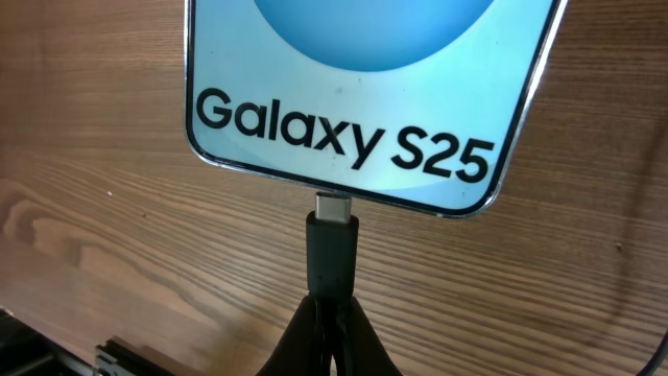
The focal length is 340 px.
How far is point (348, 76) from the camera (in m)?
0.067
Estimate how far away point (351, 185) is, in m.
0.073
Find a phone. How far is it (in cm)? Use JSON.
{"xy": [358, 97], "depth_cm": 6.7}
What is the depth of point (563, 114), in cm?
20.8
